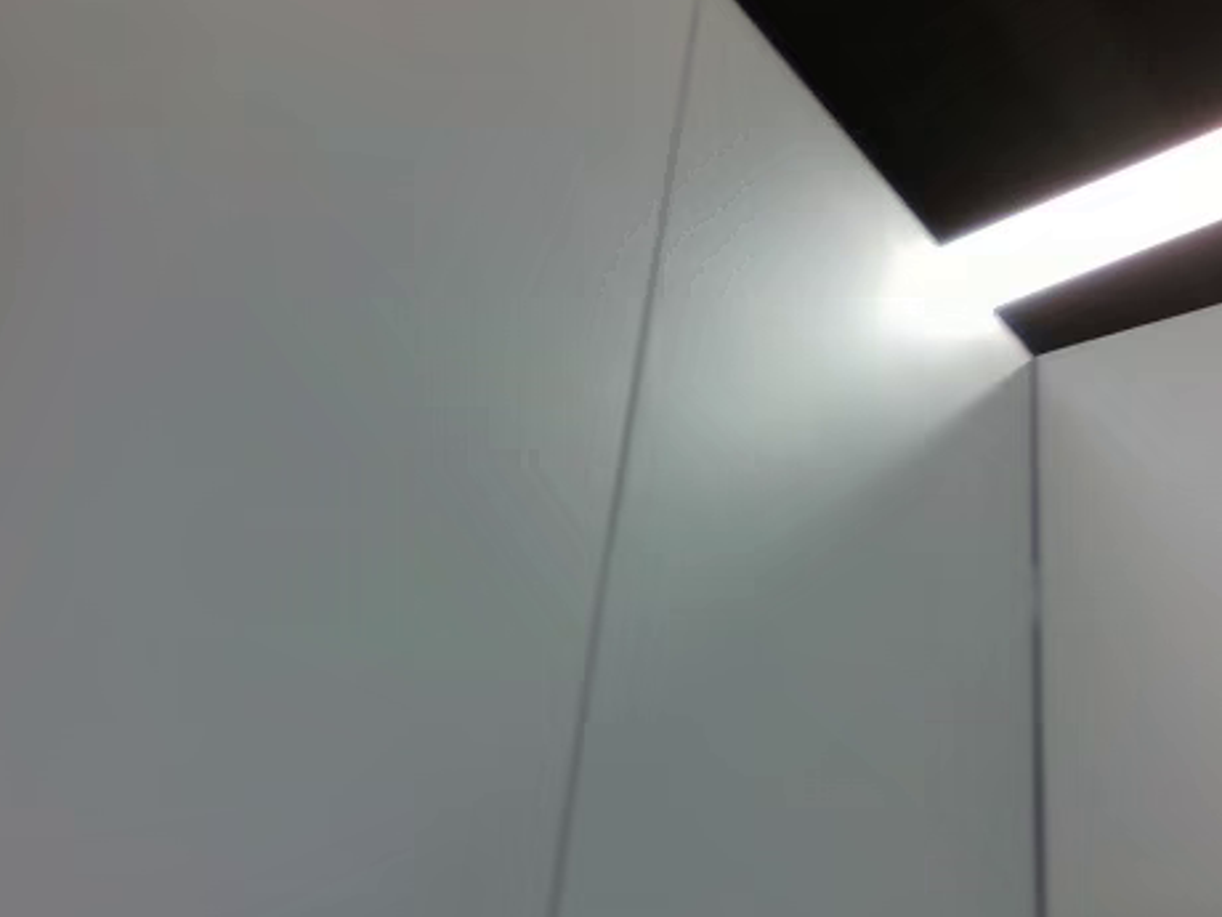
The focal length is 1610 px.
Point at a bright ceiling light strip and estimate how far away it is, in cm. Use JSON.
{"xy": [1186, 190], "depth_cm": 303.6}
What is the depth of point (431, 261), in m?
0.70
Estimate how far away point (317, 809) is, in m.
0.58
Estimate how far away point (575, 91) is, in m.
0.83
